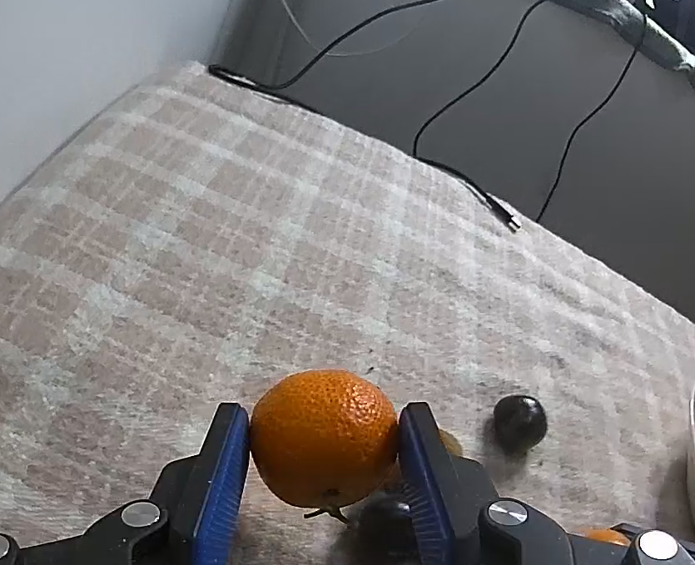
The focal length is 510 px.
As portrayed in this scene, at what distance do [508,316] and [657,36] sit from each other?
1.485 feet

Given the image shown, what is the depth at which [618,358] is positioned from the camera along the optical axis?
0.948 ft

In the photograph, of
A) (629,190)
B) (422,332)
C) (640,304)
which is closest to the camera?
(422,332)

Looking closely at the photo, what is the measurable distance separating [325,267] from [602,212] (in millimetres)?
535

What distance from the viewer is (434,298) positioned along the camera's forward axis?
0.812ft

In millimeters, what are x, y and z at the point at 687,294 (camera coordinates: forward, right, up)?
(685, 541, -17)

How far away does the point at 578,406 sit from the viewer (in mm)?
238

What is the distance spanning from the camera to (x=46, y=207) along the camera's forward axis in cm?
18.0

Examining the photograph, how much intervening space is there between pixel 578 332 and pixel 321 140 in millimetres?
194

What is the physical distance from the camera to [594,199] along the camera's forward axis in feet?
2.009

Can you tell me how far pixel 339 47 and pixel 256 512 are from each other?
510 mm

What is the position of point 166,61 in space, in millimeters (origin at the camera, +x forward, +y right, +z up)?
(319, -125, 155)

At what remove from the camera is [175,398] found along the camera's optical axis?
0.503 ft

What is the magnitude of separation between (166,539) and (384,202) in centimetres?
23.3

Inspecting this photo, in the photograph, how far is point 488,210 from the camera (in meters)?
0.338

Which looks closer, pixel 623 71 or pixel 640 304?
pixel 640 304

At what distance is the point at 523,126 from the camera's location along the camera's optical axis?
562mm

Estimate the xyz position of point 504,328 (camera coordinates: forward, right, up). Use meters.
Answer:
(0.257, 0.082, -0.024)

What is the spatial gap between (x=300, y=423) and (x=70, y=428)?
7.4cm

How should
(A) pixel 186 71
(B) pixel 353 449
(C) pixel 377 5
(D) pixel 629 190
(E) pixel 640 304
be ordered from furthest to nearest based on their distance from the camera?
1. (D) pixel 629 190
2. (C) pixel 377 5
3. (E) pixel 640 304
4. (A) pixel 186 71
5. (B) pixel 353 449

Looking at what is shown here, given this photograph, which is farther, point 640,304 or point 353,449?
point 640,304

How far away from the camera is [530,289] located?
0.962 ft

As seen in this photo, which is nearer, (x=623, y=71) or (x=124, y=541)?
(x=124, y=541)
